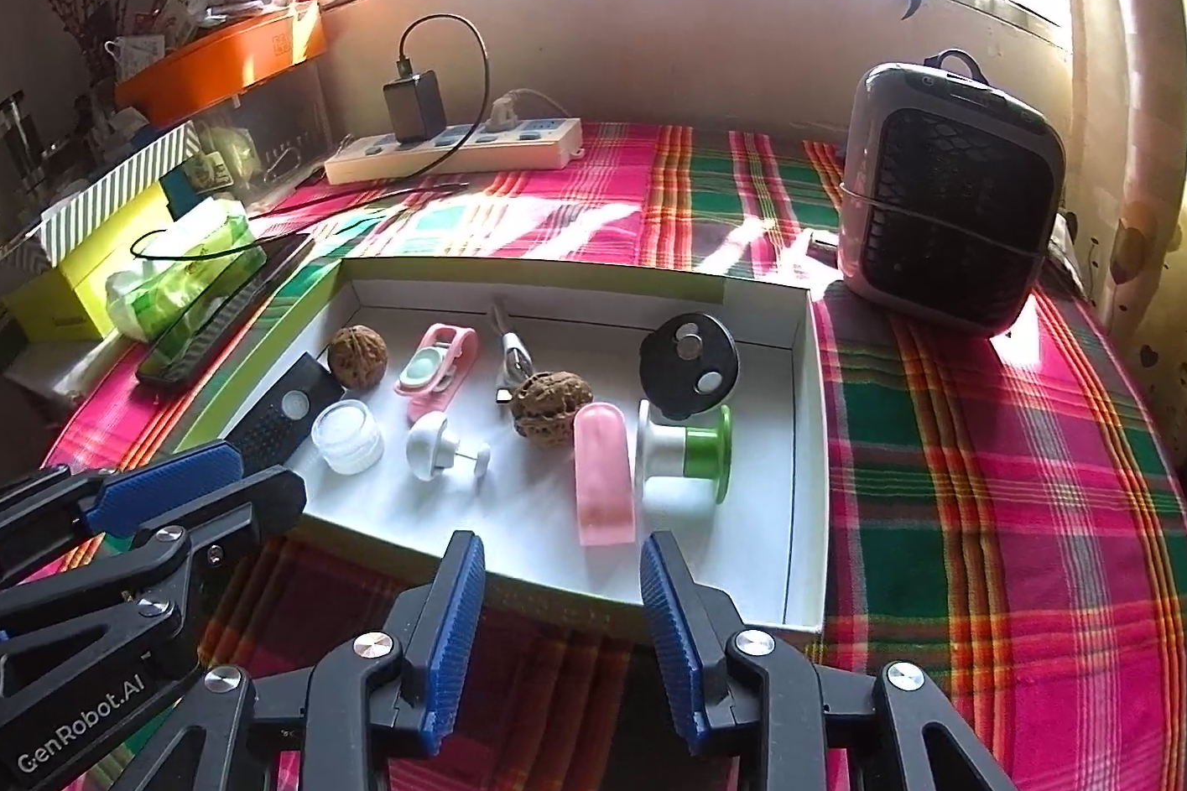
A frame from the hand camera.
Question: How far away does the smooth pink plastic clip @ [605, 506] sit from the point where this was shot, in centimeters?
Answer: Approx. 15.7 cm.

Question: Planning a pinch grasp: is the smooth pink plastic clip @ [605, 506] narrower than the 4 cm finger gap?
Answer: Yes.

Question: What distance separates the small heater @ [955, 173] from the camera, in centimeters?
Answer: Approx. 16.2 cm.

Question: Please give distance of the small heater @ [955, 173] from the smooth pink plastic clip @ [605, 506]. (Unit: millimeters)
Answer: Approx. 215 mm.

